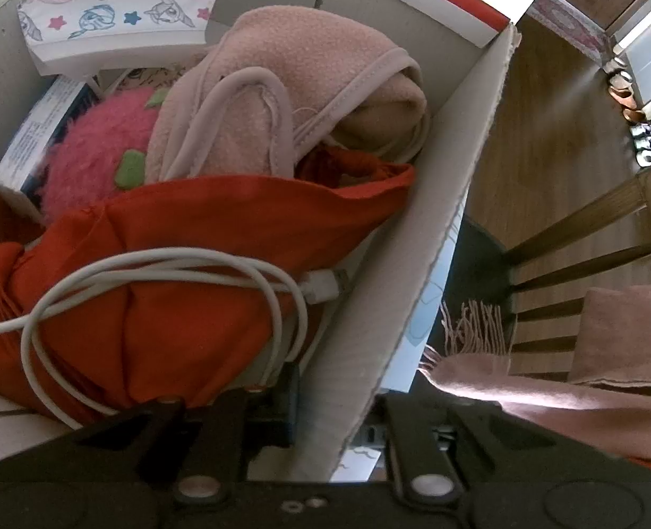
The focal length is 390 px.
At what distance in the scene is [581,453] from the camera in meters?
0.06

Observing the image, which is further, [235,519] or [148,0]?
[148,0]

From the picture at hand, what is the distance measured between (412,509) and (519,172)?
1.50 m

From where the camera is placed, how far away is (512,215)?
1.24 m

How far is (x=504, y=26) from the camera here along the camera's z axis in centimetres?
18.4

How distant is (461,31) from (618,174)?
1.91 meters

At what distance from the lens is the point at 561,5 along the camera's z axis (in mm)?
1916

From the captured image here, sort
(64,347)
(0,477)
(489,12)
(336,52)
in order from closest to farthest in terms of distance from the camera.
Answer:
(0,477), (64,347), (336,52), (489,12)

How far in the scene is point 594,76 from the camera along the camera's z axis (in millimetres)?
1777

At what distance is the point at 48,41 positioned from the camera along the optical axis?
137 millimetres

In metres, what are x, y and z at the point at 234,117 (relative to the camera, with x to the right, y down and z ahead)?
(-0.033, -0.055, 0.139)

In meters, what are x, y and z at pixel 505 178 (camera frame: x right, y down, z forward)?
(0.636, -0.312, 1.286)

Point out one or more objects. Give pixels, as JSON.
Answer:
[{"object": "cardboard box", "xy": [433, 215]}, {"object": "white cable", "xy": [158, 275]}]

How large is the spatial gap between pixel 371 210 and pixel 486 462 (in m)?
0.12

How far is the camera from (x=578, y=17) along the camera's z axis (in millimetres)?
1933

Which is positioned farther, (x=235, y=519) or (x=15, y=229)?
(x=15, y=229)

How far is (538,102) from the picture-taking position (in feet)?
4.93

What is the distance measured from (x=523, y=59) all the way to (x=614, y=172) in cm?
70.2
